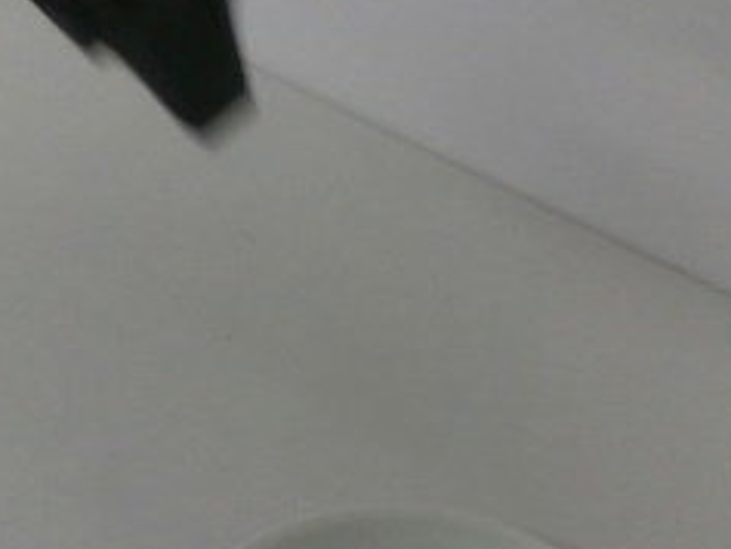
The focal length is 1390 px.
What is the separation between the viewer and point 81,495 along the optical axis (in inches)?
22.36

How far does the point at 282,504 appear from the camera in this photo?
57.0 centimetres

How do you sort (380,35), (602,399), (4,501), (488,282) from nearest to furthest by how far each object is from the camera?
(4,501), (602,399), (488,282), (380,35)

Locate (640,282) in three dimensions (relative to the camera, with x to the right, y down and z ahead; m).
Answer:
(0.129, 0.004, 0.673)

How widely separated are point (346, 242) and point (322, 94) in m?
0.133

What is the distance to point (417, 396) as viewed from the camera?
61.5 centimetres

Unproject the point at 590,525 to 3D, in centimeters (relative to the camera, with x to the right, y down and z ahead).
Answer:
(9.1, 10.2, 56.8)

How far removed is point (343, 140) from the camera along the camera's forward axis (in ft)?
2.455

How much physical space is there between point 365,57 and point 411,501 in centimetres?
30.5

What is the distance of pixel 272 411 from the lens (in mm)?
606

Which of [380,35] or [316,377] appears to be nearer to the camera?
[316,377]

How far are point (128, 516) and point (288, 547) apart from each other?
0.069m

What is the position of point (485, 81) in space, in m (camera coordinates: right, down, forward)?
(0.062, -0.099, 0.738)

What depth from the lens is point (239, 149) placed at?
0.743 metres

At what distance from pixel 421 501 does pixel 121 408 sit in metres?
0.138

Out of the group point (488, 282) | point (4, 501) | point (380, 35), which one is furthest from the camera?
point (380, 35)

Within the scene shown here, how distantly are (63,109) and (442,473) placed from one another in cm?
32.0

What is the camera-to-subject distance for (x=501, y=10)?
70.6 cm

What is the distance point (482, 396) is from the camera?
0.616 m

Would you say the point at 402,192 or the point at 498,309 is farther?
the point at 402,192

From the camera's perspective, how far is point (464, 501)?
0.575 meters

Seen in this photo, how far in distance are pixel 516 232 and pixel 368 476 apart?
0.171 metres
